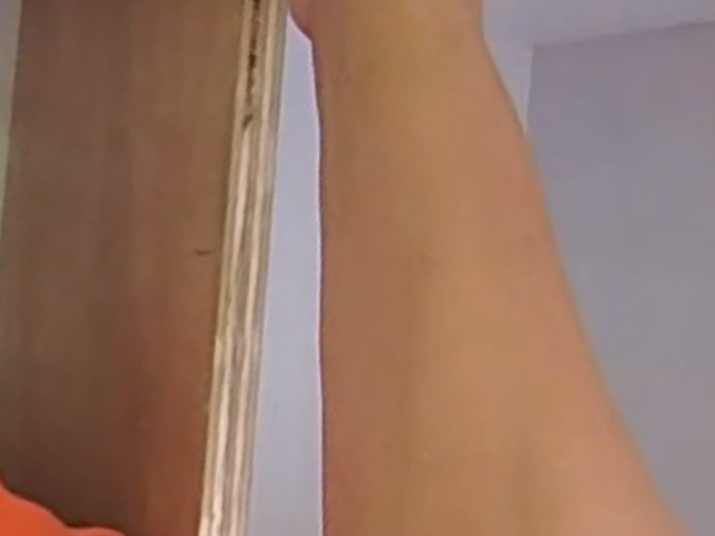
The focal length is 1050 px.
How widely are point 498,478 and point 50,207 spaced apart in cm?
32.5

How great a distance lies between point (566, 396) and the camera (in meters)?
0.242

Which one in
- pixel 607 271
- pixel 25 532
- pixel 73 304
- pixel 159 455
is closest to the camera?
pixel 25 532

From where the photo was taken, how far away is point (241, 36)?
1.142ft

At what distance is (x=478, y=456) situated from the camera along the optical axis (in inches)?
9.26

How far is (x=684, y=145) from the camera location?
604 mm

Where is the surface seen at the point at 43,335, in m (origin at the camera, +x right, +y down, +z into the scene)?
(-0.136, 0.028, 0.499)

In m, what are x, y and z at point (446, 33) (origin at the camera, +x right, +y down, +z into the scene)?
(0.023, -0.060, 0.265)

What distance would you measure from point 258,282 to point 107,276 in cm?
9.9

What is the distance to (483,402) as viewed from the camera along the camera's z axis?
23.8 cm

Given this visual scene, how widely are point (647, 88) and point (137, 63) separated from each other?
0.332 meters

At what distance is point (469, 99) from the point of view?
10.31 inches

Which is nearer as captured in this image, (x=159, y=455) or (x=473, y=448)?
(x=473, y=448)

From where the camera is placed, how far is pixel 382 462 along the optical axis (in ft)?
0.810

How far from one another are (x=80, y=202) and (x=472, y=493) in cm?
28.0

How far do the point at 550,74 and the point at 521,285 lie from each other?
48.4cm

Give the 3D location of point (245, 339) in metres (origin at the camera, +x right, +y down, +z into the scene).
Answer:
(-0.035, 0.023, 0.356)

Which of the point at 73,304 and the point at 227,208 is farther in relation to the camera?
the point at 73,304

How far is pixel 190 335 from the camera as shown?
364mm

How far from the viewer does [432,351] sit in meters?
0.244

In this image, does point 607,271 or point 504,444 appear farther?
point 607,271

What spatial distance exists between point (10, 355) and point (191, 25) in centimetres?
22.9

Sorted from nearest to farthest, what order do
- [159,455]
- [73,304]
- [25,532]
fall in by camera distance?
[25,532] → [159,455] → [73,304]
